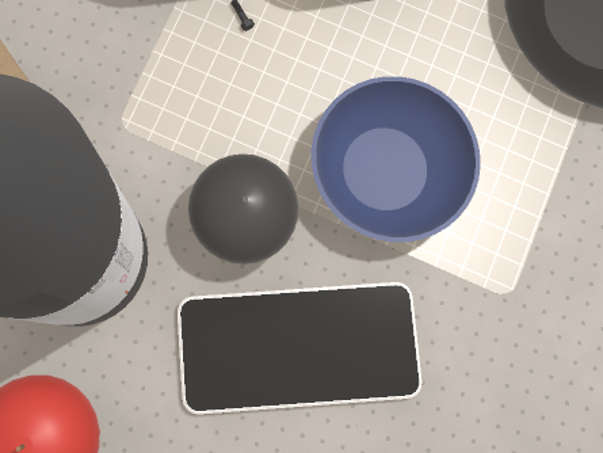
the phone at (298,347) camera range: 519 mm
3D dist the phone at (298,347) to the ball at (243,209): 103 mm
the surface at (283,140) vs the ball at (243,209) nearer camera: the ball at (243,209)
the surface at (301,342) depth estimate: 519 mm
